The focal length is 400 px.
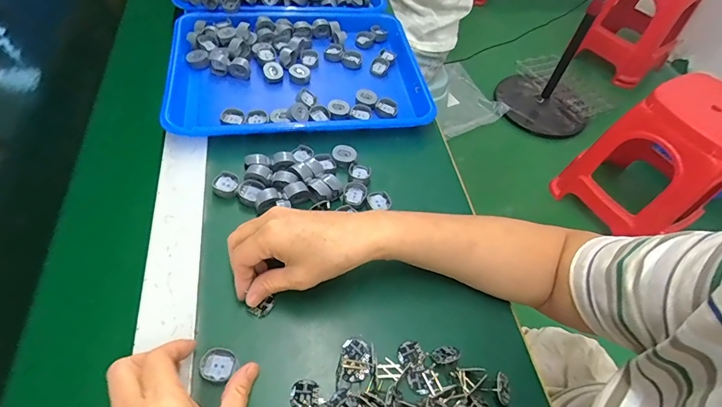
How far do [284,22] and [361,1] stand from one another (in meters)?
0.134

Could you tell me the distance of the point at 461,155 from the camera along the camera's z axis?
153.4cm

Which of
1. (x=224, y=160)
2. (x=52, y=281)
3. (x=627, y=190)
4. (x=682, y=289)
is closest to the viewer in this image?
(x=682, y=289)

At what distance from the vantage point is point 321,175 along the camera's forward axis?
43.8cm

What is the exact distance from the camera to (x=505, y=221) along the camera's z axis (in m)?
0.389

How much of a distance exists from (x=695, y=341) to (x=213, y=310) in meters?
0.353

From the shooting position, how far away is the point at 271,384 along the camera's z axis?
338mm

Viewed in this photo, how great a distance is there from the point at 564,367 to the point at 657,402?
22.1 centimetres

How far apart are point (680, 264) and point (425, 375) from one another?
20.7 cm

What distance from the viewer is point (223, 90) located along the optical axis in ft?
1.697

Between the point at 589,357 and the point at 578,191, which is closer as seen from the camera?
the point at 589,357

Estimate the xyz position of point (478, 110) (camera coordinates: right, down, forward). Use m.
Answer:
(0.477, -0.381, 1.635)

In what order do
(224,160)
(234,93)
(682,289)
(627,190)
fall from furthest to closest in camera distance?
(627,190) > (234,93) > (224,160) > (682,289)

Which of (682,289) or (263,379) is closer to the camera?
(682,289)

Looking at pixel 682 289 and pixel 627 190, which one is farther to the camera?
pixel 627 190

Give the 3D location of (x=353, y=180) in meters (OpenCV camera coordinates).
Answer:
(-0.009, -0.026, 0.448)

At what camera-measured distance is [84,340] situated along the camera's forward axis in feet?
1.156

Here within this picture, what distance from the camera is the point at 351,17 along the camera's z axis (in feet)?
2.004

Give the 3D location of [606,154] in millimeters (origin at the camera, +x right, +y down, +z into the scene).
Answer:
(742, -148, 1216)

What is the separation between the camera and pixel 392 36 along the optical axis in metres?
0.607

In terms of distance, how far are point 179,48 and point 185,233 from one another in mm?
278

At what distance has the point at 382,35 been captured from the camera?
615 millimetres

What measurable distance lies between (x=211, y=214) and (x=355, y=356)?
0.203m
